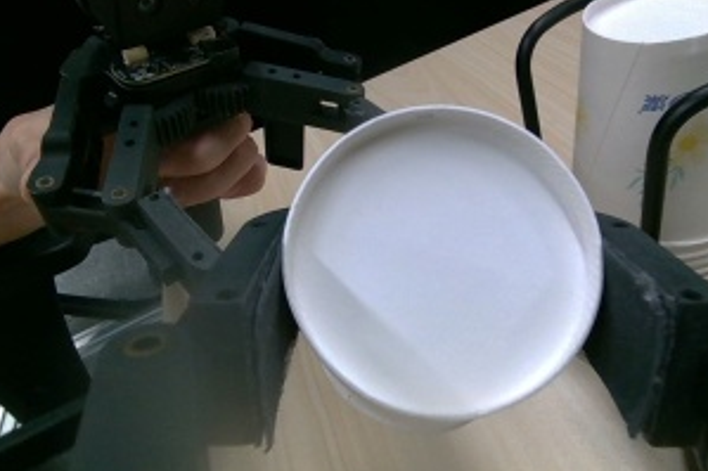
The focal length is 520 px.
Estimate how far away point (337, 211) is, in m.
0.085
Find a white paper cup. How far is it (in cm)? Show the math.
Position in the image: (441, 235)
Endpoints: (372, 120), (513, 402)
Apparent size = √((513 - 372)² + (402 - 120)²) = 315 px
Real size ≈ 5.0 cm
Depth = focal length · real size / apparent size = 520 · 5.0 / 315 = 8.3 cm
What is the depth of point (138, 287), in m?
1.462
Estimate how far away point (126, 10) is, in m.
0.166
